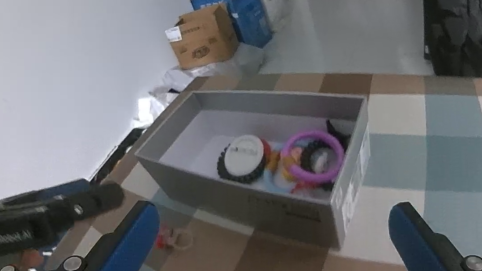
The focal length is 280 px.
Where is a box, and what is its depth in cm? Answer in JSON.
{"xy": [181, 152], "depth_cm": 27.5}
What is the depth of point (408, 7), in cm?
145.4
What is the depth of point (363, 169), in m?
0.211
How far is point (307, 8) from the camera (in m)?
1.822
